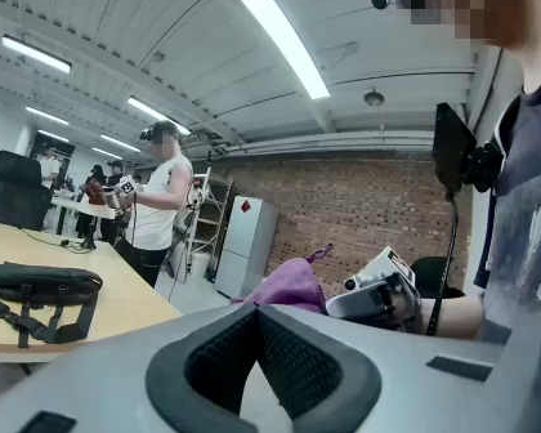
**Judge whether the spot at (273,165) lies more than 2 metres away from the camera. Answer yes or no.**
yes

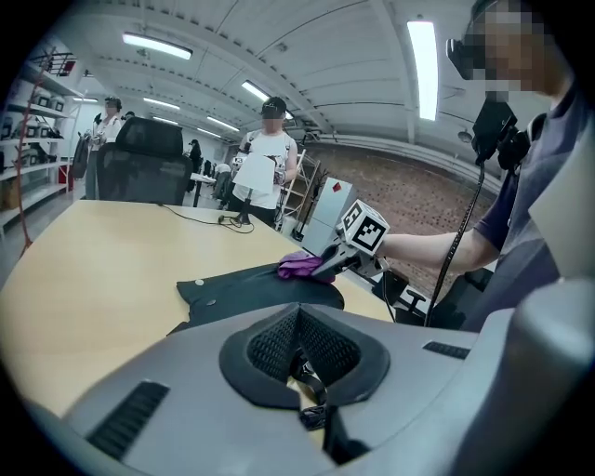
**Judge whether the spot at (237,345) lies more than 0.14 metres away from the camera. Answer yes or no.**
no

